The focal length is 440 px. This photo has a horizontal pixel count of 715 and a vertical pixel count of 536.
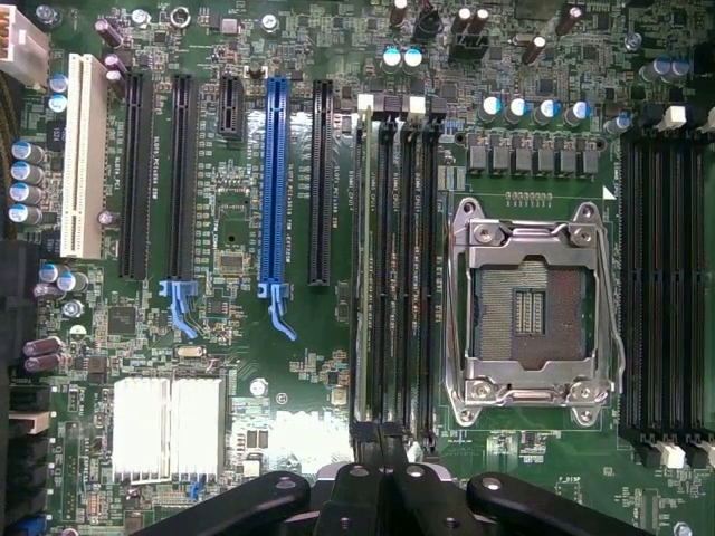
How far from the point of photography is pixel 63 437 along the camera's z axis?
0.192m

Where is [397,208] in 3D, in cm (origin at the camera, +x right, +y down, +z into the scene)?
(1.8, -2.9, 20.0)

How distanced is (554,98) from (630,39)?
0.155 feet

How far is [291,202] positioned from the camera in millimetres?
199

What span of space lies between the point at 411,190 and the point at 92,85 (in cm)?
14.4

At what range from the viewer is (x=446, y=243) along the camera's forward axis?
0.655 feet

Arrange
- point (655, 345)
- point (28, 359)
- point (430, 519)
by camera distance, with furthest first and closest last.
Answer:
point (655, 345)
point (28, 359)
point (430, 519)

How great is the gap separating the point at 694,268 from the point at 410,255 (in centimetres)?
13.3

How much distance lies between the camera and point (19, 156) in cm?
18.7

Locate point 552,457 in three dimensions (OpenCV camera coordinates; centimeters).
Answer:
(9.0, 8.4, 20.0)

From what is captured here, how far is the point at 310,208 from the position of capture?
0.198 m

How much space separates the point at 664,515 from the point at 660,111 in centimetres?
18.4

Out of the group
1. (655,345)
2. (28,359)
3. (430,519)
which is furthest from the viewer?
(655,345)

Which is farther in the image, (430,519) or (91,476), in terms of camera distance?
(91,476)

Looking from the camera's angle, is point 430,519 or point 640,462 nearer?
point 430,519

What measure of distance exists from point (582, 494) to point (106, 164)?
0.863 ft

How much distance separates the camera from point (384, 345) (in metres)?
0.197

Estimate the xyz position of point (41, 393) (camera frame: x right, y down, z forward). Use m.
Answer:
(-0.136, 0.052, 0.188)

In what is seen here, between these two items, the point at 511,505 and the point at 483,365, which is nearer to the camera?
the point at 511,505

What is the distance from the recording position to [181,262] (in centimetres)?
19.2

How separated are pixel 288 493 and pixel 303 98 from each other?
16.9 cm

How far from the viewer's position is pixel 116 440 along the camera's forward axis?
7.19 inches

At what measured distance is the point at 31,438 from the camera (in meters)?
0.186
